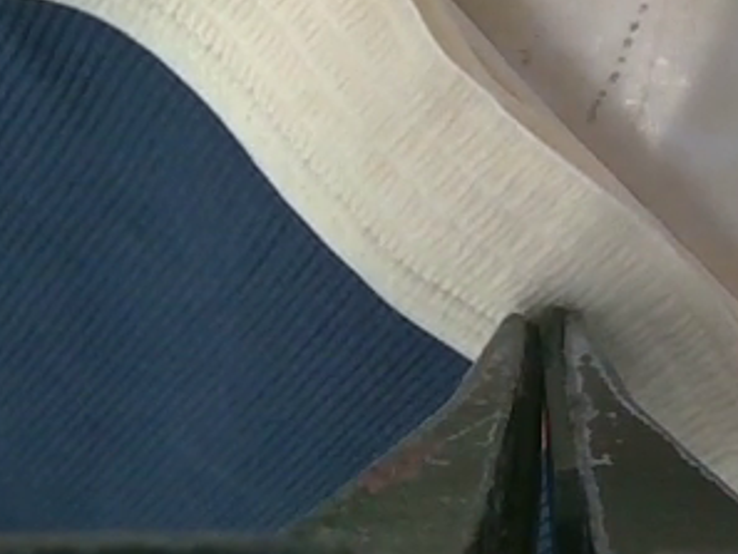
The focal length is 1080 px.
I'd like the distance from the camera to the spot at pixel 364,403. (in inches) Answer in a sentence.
The distance between the lens and the spot at pixel 364,403 is 6.9 in.

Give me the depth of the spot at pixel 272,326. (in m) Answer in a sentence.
In this image, the depth of the spot at pixel 272,326 is roughly 0.176 m.

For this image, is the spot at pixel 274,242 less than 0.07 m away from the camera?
No

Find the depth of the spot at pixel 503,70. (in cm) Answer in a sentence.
Looking through the camera, the spot at pixel 503,70 is about 13.9 cm away.

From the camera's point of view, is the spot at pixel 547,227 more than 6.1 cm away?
Yes

